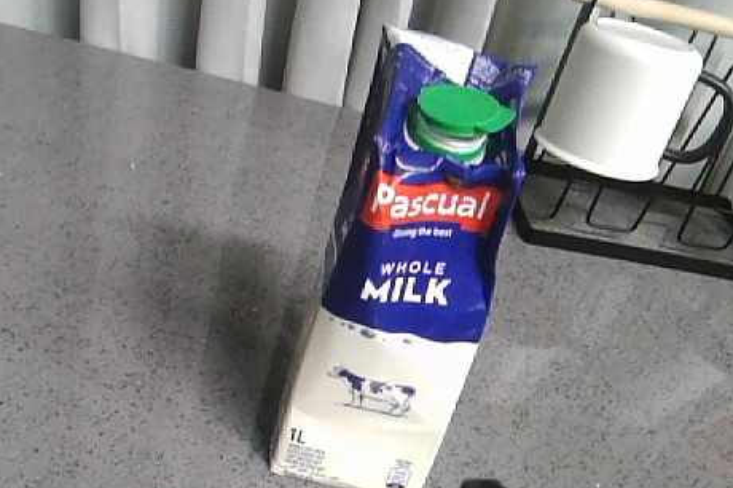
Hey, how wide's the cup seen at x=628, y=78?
13 centimeters.
